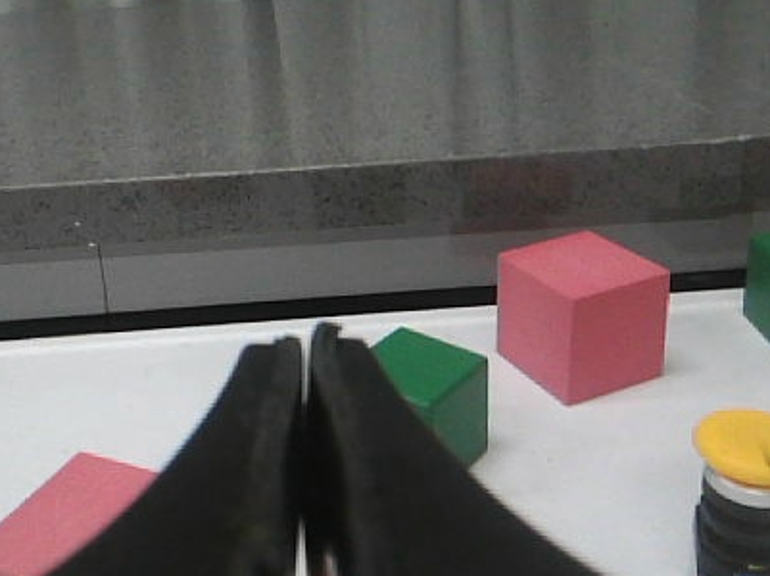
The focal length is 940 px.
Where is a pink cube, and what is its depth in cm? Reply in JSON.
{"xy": [580, 302], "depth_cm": 44.8}
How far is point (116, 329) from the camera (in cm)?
57.9
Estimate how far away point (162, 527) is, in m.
0.075
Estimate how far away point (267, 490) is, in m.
0.082
